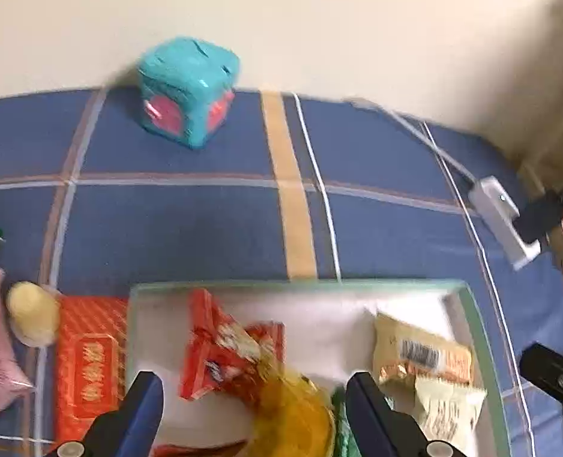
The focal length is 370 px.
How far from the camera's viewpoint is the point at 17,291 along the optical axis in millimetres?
199

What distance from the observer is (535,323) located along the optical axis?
35.8 cm

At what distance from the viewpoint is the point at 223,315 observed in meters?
0.213

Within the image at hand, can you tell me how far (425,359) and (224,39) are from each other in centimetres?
37.9

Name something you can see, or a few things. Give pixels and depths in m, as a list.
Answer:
- tray [483,355]: 0.282 m
- red packet [224,353]: 0.199 m
- yellow packet [290,449]: 0.186 m

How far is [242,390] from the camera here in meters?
0.217

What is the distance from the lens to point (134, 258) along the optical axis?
0.272 m

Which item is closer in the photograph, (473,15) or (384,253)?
(384,253)

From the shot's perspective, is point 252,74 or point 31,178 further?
point 252,74

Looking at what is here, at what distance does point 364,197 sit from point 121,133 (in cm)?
25.7

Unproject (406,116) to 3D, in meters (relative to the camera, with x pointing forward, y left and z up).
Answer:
(0.506, -0.184, 0.170)

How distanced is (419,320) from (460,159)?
29.1cm

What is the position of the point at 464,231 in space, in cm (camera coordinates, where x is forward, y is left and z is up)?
(40.0, -21.6, 0.3)

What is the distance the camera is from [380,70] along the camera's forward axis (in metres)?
0.444

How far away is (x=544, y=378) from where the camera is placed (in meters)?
0.127

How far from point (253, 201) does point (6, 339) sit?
0.235 meters

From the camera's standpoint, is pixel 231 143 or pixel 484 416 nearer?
pixel 484 416

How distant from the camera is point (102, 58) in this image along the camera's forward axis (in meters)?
0.359
